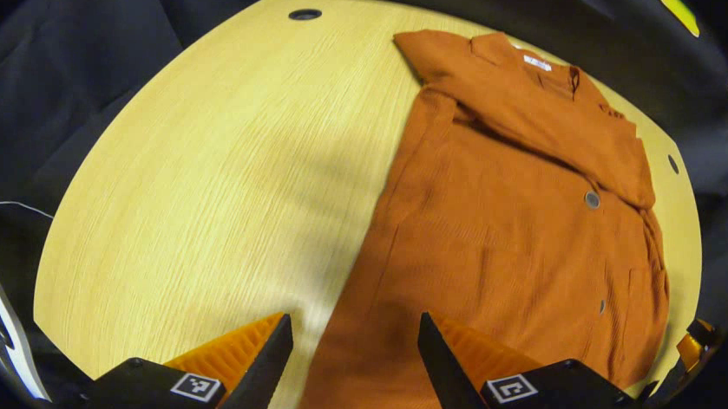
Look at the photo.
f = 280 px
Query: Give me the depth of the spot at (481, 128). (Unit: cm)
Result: 25.8 cm.
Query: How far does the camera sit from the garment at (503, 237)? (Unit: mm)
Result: 207 mm.
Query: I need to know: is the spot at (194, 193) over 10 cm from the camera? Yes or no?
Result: Yes.
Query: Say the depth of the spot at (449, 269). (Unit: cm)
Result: 19.5 cm.
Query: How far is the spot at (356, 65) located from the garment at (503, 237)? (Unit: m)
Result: 0.262 m.
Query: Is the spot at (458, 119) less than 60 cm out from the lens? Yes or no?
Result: Yes.
